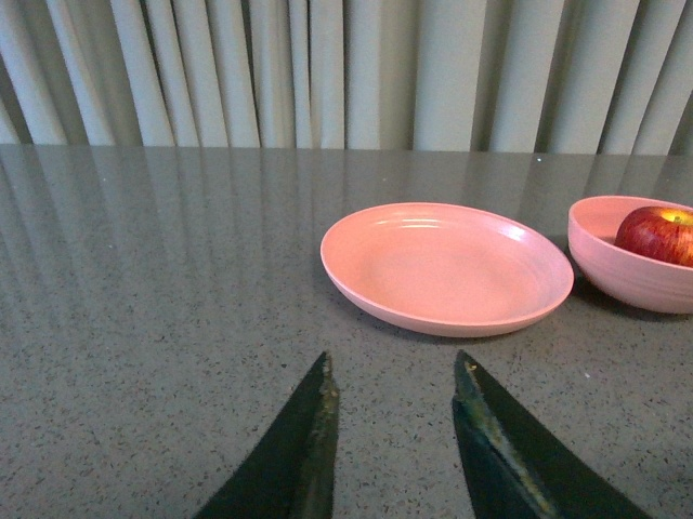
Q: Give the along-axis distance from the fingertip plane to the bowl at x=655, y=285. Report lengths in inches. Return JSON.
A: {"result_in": 6.7}
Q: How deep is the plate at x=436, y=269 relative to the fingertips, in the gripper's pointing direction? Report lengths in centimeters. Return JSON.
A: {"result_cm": 24.4}
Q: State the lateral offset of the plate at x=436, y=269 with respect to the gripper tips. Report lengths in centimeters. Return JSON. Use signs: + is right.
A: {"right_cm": 7.0}
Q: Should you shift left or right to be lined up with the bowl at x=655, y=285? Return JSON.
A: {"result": "right"}
